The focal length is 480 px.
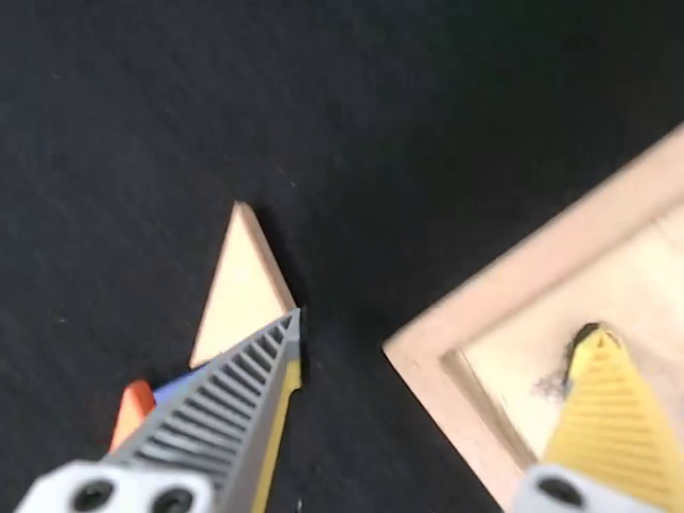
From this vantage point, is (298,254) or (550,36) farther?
(298,254)

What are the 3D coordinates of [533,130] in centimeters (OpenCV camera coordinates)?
(4.7, -2.8, 11.3)

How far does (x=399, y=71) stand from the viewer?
0.119 meters

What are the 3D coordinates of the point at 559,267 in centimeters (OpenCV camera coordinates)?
(5.3, 0.4, 11.2)

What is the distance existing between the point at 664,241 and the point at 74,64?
0.163m

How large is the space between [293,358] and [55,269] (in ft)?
0.290

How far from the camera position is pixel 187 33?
13.3 centimetres

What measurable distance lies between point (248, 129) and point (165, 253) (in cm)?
4.4

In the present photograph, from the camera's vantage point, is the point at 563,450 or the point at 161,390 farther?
the point at 161,390

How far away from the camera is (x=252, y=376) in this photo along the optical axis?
106 mm

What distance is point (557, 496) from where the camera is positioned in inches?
2.82

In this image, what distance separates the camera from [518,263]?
0.375 ft

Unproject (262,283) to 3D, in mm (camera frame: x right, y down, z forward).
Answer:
(-17, 9, 125)

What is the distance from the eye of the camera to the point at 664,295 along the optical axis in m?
0.108

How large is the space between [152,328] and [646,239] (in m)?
0.131

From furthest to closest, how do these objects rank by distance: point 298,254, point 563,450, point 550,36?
point 298,254 > point 550,36 > point 563,450

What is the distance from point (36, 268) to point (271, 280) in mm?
84

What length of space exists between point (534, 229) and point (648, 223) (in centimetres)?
2.3

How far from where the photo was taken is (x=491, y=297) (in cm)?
11.6

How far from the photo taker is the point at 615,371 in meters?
0.103

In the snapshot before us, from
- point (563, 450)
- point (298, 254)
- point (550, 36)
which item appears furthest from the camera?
point (298, 254)

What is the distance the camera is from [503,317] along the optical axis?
0.381ft

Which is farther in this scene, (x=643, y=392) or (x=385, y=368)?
(x=385, y=368)
